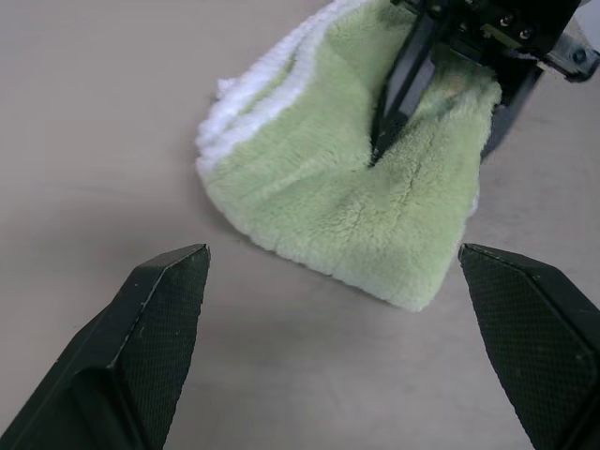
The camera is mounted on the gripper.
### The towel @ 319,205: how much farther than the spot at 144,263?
0.07 meters

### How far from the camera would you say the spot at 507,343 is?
0.08 meters

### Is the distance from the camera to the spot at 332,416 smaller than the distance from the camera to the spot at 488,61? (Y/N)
Y

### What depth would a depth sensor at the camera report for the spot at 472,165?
0.17 meters

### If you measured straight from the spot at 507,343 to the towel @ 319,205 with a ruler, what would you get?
0.09 meters

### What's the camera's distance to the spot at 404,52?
0.16 meters

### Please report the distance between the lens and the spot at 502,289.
0.08 meters

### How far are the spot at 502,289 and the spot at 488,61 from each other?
0.13 meters

